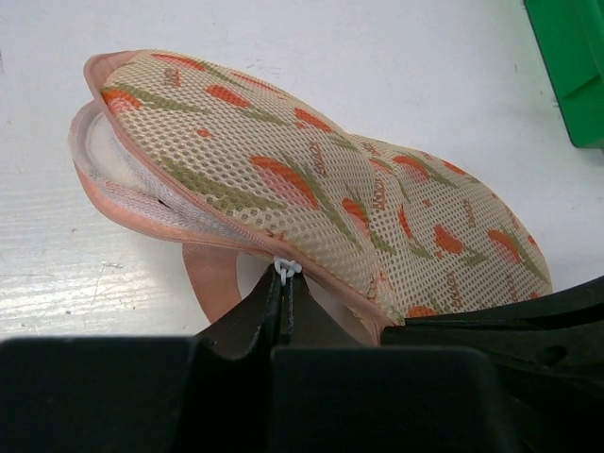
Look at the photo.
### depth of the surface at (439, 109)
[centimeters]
32.7 cm

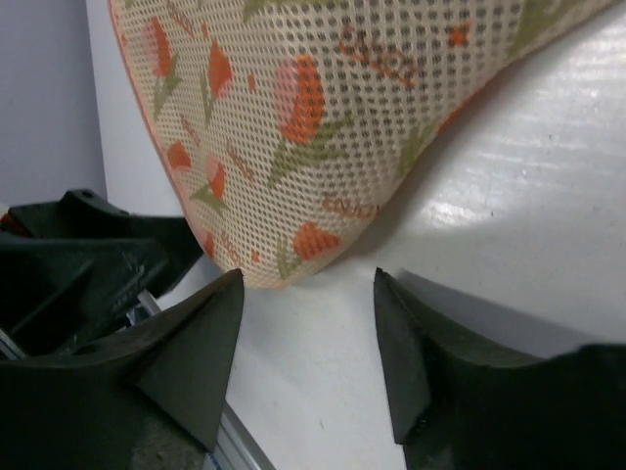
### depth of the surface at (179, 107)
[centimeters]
18.1 cm

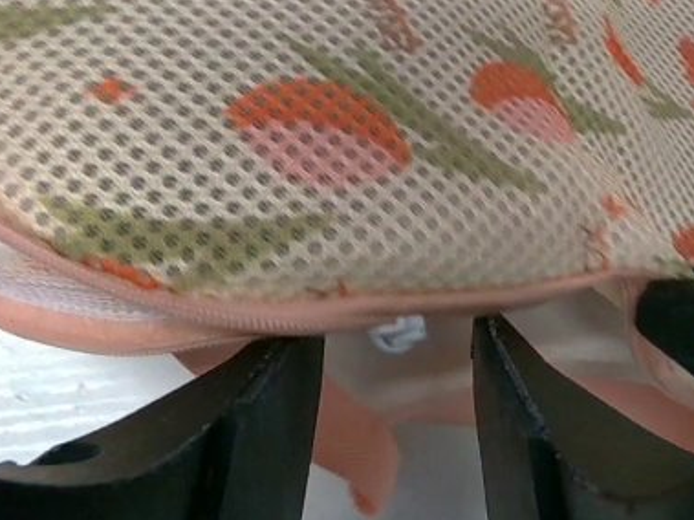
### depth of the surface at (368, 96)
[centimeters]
12.9 cm

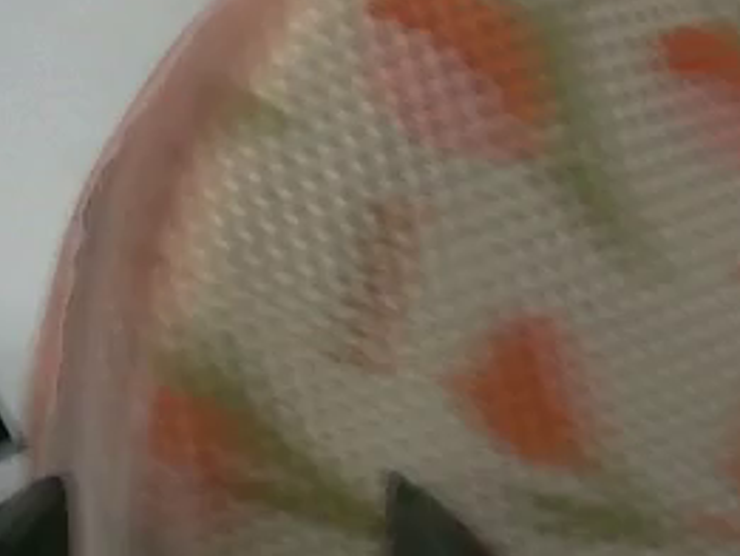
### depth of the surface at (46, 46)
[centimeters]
32.2 cm

